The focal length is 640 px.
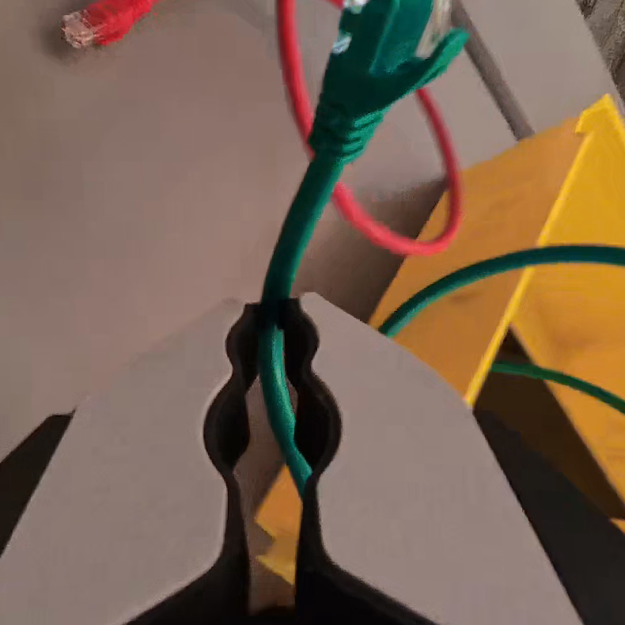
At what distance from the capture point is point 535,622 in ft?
0.216

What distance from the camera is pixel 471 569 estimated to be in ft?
0.235

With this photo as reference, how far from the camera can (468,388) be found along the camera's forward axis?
25.7 centimetres

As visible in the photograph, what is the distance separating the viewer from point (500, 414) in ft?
1.244

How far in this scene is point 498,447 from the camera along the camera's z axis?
0.090 metres

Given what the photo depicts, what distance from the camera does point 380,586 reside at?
0.069m

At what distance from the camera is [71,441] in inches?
3.47
